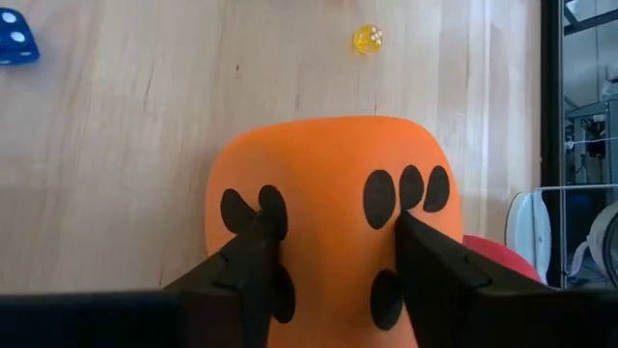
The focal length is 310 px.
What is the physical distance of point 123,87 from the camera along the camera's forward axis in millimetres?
127

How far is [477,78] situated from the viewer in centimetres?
30.8

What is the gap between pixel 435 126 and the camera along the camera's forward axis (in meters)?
0.260

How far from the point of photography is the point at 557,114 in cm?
40.5

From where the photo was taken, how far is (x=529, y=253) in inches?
13.30

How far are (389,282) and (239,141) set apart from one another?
6.8 cm

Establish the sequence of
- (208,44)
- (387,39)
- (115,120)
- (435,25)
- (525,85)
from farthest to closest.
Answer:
1. (525,85)
2. (435,25)
3. (387,39)
4. (208,44)
5. (115,120)

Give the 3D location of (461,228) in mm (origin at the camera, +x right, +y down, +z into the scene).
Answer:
(59, 22, 120)

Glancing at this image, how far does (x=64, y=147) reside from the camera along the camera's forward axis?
4.51 inches

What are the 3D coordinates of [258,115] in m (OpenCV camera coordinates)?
(-0.026, -0.029, 0.163)

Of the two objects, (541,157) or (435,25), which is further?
(541,157)

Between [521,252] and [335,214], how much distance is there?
0.333 m

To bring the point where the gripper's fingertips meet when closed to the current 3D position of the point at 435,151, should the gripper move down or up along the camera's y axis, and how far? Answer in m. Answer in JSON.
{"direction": "up", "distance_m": 0.026}

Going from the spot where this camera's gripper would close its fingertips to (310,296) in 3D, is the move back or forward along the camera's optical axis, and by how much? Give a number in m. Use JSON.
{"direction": "back", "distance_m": 0.021}

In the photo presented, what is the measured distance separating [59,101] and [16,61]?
0.016 metres

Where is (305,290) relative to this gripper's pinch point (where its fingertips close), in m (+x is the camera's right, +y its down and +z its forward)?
(-0.011, 0.015, -0.021)

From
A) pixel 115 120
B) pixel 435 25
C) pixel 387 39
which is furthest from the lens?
pixel 435 25

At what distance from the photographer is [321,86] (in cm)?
18.9

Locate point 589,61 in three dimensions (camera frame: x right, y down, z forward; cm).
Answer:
(282.3, -110.7, 312.2)

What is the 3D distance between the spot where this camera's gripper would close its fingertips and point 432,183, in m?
0.036

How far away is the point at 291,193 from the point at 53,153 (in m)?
0.091

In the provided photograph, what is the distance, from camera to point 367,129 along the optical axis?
9.6 cm

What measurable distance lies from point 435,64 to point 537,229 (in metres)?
0.225

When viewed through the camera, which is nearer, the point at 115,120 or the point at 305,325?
the point at 305,325

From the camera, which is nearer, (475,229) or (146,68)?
(146,68)

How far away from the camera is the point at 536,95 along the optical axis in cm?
40.4

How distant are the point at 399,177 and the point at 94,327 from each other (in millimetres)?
83
